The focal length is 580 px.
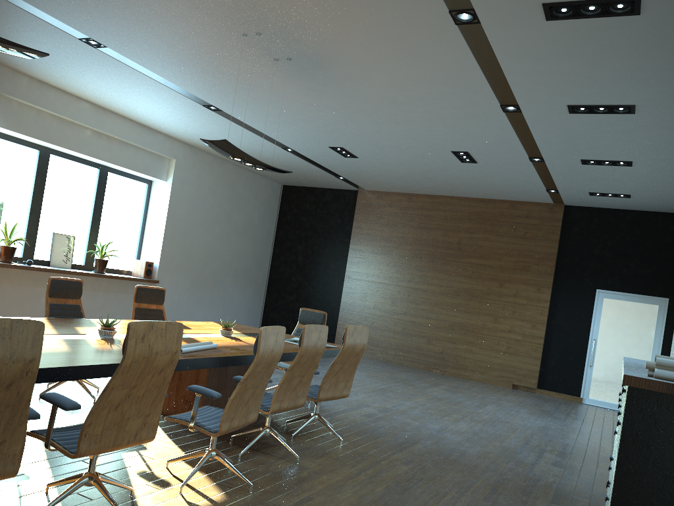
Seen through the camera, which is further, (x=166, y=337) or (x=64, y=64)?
(x=64, y=64)

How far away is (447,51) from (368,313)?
8.13 meters

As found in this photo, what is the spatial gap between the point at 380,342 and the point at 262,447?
7.94m

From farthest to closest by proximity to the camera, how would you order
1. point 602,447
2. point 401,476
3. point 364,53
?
point 602,447, point 364,53, point 401,476

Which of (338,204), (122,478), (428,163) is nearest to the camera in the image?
(122,478)

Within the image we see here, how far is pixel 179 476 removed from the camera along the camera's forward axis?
13.1ft

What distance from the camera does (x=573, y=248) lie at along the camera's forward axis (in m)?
11.2

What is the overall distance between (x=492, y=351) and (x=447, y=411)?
4031 millimetres

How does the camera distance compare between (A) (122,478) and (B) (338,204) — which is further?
(B) (338,204)

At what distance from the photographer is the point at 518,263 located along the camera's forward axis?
11578mm

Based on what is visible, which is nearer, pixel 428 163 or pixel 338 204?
pixel 428 163

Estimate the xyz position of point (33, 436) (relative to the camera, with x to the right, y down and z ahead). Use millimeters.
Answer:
(-1622, 835, 3114)

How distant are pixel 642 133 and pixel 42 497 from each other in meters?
6.79

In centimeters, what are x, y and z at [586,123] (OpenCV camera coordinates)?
(282, -177, 661)

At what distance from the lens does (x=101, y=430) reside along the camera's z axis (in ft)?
9.98

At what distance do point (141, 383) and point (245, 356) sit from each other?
1558 millimetres

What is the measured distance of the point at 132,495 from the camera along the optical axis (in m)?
3.55

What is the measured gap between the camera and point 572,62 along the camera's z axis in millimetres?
5115

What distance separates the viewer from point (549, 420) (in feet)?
27.9

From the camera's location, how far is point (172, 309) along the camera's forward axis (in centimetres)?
1145

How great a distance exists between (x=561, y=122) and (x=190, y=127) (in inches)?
234

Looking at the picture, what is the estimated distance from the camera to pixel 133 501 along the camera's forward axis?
11.4 ft

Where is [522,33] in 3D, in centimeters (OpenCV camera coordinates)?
(151, -200, 474)
